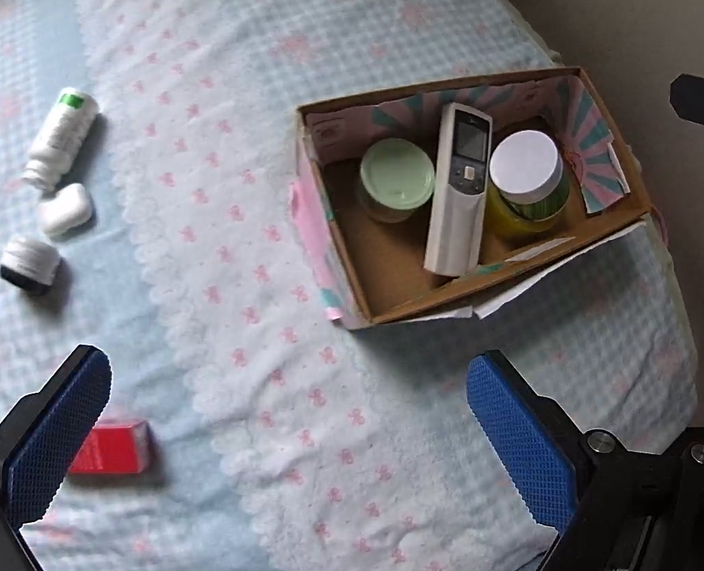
Operator: In the actual world, the spot at pixel (255,310) is how far from the spot at pixel (632,44), in inches? Leave out the unit.
Robot: 27.4
Operator: Let me know whether the spot at pixel (632,44) is farther from the camera than 10 inches.
Robot: Yes
Operator: Find the distance between the spot at pixel (63,390) and the camera. Give it in inches. Leave out the unit.
Robot: 3.3
Operator: Say the depth of the spot at pixel (131,327). Give it in inches. Leave out the unit.
Robot: 13.7
Operator: Along the viewing direction, how far away is the spot at pixel (423,111), in inches? Leave out the unit.
Robot: 14.2
